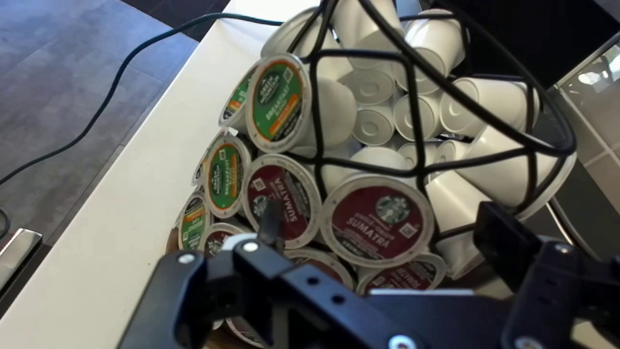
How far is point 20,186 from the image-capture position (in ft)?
3.52

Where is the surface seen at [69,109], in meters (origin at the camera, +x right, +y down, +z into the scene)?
(-0.881, -0.240, 1.288)

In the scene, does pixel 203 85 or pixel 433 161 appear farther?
pixel 203 85

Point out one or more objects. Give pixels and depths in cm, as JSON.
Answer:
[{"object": "dark red Sumatra k-cup", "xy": [378, 220], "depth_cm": 15.6}]

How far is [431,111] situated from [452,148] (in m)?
0.03

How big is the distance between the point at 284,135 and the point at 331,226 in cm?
5.0

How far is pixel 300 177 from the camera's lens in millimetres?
168

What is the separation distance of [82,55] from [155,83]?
0.29 m

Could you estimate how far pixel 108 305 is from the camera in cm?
27.1

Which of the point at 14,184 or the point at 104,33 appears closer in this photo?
the point at 14,184

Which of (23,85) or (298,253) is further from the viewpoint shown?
(23,85)

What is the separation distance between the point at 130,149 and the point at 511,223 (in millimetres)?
349

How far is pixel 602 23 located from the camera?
47.6cm

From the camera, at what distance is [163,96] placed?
426mm

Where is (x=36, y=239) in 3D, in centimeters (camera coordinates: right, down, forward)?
(-24.8, 5.7, 31.9)

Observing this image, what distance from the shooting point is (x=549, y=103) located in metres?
0.21

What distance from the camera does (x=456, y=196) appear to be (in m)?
0.19

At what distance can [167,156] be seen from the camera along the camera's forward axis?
378mm
